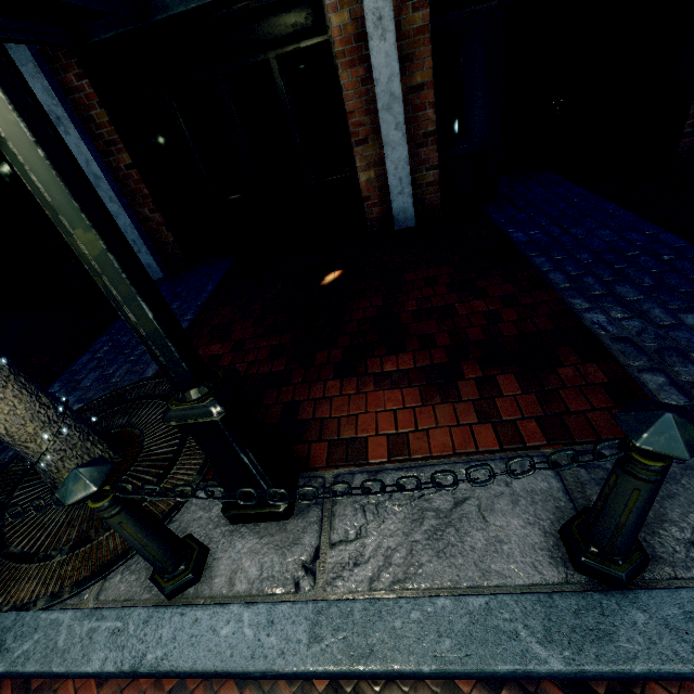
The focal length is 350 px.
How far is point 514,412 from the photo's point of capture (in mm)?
2133

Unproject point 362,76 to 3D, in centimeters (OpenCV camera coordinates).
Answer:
(18, -315, 404)

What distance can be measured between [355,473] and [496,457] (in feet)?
2.61

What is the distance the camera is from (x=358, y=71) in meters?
4.01

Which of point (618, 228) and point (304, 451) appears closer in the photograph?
point (304, 451)

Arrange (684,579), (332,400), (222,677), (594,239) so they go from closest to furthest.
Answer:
(684,579), (222,677), (332,400), (594,239)

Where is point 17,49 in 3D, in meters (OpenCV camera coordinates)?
(-3.68, -3.33, 3.88)

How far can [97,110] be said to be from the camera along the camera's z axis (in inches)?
171

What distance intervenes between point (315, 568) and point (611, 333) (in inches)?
96.4

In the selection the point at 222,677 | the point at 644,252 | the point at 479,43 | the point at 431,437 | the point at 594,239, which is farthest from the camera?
the point at 479,43

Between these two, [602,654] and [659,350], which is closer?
[602,654]

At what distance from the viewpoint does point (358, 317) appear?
337cm

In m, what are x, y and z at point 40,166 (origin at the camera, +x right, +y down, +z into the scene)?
(-0.85, -0.50, 0.96)

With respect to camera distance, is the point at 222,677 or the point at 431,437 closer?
the point at 222,677

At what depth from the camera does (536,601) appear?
1.39 metres

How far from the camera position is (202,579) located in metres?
1.75

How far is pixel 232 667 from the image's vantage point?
4.72 ft

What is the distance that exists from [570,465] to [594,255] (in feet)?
9.70

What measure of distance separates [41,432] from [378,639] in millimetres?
2229

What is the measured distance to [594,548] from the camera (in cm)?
138

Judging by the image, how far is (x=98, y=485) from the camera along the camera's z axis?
52.4 inches

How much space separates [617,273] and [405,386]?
214 centimetres

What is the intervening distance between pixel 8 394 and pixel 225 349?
166 centimetres
